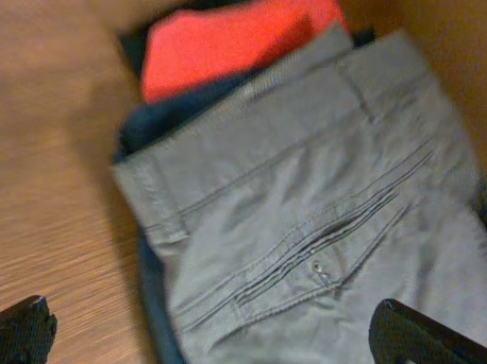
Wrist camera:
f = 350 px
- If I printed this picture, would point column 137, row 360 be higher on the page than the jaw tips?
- No.
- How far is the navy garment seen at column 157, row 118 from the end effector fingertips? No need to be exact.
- The gap is 14 centimeters.
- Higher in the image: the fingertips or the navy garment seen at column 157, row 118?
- The navy garment seen at column 157, row 118 is higher in the image.
